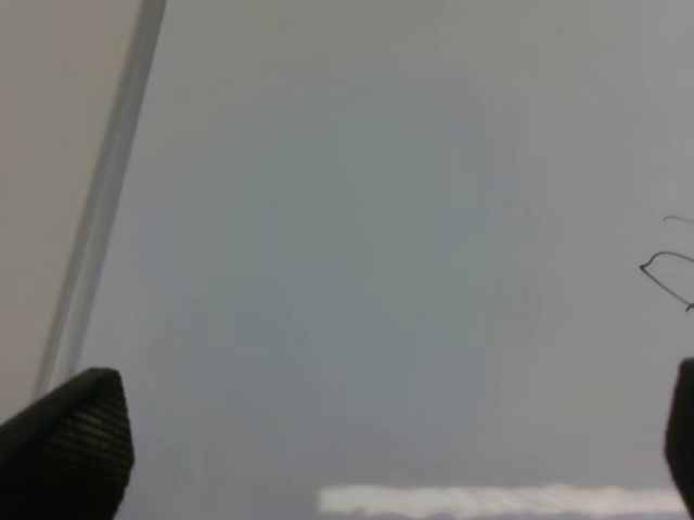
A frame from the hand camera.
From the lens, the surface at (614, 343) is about 0.362 meters away.
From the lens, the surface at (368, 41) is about 0.481 meters away.
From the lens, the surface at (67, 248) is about 0.394 meters away.
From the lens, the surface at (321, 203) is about 0.407 meters away.
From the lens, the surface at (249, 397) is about 0.345 meters away.
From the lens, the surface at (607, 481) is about 0.326 meters away.
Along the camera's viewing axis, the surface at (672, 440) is 0.120 meters out.
